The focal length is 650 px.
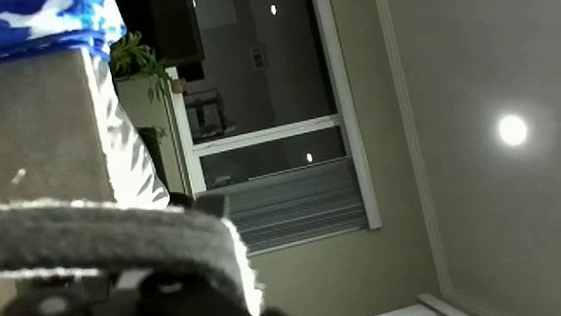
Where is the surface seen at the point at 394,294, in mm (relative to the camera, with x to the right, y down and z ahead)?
(721, 861, 4105)

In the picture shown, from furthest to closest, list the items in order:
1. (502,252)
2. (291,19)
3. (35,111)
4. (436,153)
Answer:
(291,19) > (436,153) > (502,252) > (35,111)

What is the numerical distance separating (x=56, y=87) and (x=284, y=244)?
3072 millimetres

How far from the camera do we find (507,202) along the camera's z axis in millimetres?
3175

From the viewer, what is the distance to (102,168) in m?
1.180

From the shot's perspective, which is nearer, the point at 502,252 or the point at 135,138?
the point at 135,138

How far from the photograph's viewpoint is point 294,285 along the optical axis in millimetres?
4078

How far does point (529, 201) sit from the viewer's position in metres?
2.977

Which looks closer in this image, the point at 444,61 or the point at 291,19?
the point at 444,61

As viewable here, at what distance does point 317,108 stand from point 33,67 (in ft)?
10.549

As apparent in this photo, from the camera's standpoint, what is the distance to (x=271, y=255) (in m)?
4.104

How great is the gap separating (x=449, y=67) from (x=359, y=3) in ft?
3.529

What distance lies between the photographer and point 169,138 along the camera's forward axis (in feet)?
13.207

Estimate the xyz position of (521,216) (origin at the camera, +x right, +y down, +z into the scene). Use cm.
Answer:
(114.2, 27.6, 307.0)

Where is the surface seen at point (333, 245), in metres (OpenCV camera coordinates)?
(0.337, 0.557, 4.143)

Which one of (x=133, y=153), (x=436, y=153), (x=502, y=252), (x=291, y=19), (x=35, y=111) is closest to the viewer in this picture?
(x=35, y=111)

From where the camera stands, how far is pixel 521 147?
9.716ft

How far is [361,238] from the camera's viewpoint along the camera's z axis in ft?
13.651

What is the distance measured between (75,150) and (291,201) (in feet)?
10.057

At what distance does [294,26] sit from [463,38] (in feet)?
4.570

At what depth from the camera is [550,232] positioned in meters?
2.860

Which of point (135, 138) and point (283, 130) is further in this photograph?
point (283, 130)

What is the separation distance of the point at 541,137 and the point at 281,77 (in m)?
1.952
